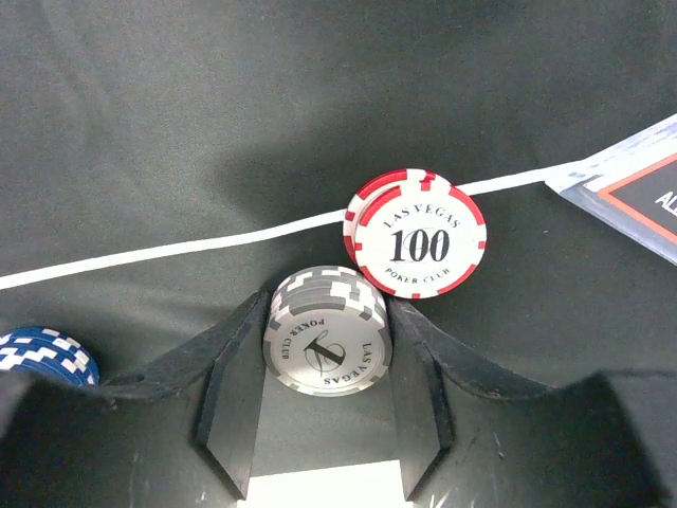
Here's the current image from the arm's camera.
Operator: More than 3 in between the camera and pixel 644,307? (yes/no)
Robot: yes
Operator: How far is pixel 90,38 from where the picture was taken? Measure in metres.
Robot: About 0.108 m.
